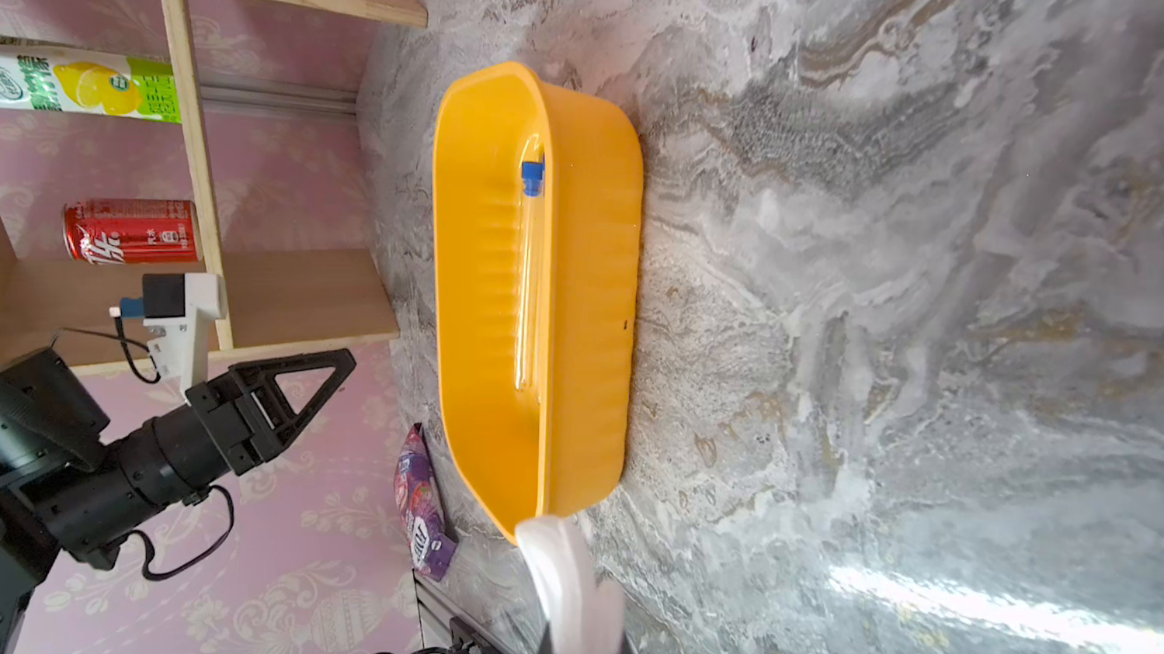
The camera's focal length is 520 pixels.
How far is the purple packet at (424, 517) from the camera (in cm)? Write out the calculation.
Physical span: about 17.3 cm
Endpoints: (405, 442), (441, 578)
Apparent span = sqrt((441 - 405)^2 + (578 - 442)^2) = 141 px
Distance from the camera = focal length * physical span / apparent span = 520 * 17.3 / 141 = 63.8 cm
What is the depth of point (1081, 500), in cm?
14.0
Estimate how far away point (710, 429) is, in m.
0.253
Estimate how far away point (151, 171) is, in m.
0.736
